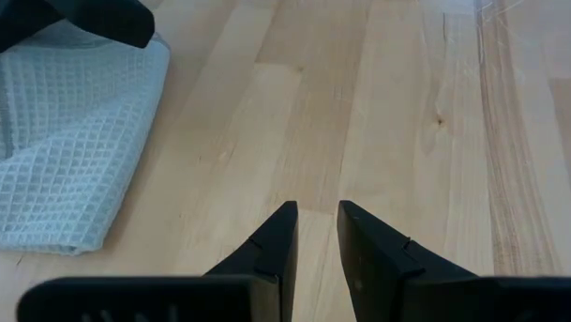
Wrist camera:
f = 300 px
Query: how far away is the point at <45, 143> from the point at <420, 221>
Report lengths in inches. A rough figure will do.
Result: 11 in
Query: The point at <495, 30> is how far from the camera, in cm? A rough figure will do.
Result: 26 cm
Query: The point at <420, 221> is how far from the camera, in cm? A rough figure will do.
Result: 19 cm
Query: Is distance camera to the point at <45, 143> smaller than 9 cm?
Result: No
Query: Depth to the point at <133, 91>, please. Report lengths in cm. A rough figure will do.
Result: 25 cm
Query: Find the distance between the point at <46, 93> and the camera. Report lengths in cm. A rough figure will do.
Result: 24 cm
